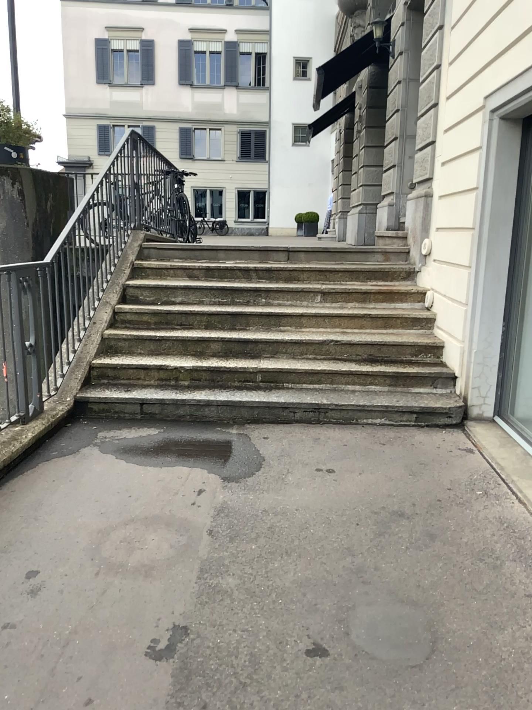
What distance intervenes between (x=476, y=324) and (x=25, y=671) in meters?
3.50

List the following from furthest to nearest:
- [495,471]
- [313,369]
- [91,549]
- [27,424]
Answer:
1. [313,369]
2. [27,424]
3. [495,471]
4. [91,549]

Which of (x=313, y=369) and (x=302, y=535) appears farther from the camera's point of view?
(x=313, y=369)

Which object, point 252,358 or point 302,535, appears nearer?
point 302,535

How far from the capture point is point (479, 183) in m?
4.11

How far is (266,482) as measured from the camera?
3232 mm

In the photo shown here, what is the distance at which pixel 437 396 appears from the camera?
4.27 metres

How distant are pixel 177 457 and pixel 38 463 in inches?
31.4

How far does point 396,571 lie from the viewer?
94.6 inches

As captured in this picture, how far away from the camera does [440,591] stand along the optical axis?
2.27m

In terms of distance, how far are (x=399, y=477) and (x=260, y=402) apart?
1.25 metres

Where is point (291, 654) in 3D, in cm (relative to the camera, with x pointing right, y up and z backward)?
(9, -101, -194)

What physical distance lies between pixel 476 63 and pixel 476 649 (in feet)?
12.6

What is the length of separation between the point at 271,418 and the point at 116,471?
1291 millimetres

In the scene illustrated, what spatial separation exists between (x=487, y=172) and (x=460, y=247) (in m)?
0.67

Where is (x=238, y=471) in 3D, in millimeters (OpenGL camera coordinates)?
(-151, -703, -3330)

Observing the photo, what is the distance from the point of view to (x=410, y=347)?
16.1 feet

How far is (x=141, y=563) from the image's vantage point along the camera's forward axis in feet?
8.05

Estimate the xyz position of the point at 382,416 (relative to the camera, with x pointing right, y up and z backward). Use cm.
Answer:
(86, -50, -430)

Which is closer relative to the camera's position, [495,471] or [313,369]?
[495,471]

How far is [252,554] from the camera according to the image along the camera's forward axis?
99.3 inches

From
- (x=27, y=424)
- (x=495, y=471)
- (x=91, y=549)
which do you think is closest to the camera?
(x=91, y=549)

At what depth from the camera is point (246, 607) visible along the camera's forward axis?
7.13ft
